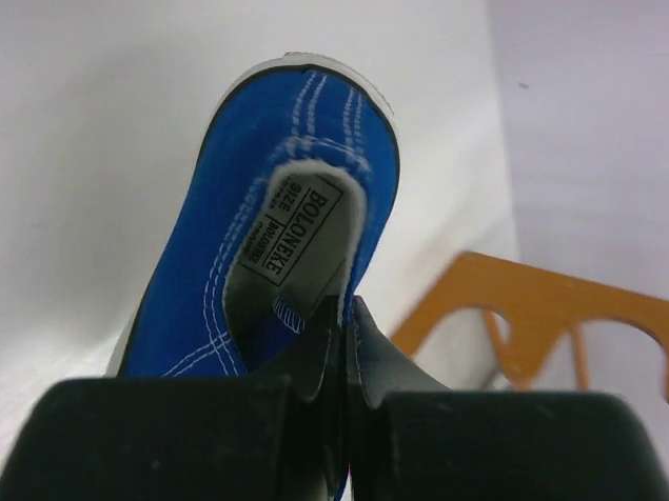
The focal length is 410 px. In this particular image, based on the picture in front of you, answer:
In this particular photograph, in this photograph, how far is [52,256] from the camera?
0.28 m

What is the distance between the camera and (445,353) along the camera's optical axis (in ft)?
2.01

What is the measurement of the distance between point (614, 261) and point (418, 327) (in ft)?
1.02

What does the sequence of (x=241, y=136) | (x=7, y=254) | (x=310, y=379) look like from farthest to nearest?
1. (x=7, y=254)
2. (x=241, y=136)
3. (x=310, y=379)

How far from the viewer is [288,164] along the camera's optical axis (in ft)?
0.39

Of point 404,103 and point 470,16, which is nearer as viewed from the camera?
point 404,103

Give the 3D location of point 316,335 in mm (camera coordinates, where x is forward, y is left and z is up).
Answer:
(101, 4, -21)

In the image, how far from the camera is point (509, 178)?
62.1 cm

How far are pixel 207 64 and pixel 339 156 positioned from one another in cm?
25.1

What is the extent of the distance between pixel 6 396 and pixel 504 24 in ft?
2.03

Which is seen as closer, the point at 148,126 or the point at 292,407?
the point at 292,407

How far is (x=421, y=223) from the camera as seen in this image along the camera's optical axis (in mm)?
514

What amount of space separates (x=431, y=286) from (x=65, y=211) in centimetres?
42.5

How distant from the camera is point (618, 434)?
0.100ft

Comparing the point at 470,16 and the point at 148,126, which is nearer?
the point at 148,126

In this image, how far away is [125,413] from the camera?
3.3 cm

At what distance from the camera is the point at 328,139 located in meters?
0.11

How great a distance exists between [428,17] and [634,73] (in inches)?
9.09

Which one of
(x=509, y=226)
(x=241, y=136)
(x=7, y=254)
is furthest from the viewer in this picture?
(x=509, y=226)

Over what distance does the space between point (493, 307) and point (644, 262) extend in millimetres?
239

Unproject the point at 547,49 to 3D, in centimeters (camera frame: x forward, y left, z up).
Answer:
(48.5, -25.5, 24.1)

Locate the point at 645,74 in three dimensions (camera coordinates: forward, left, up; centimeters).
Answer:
(42.9, -33.1, 18.8)

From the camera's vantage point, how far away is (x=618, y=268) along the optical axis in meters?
0.58
